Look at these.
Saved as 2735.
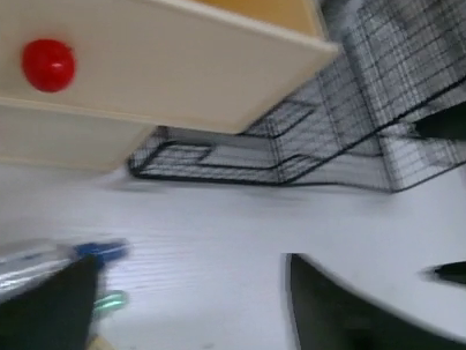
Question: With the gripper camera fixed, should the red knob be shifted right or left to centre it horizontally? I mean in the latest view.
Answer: Right.

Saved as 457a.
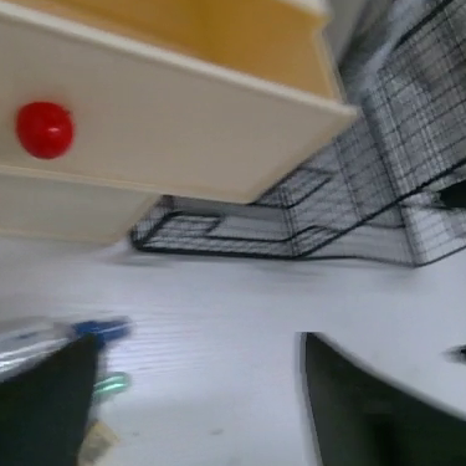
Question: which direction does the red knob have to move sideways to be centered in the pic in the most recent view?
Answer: Right.

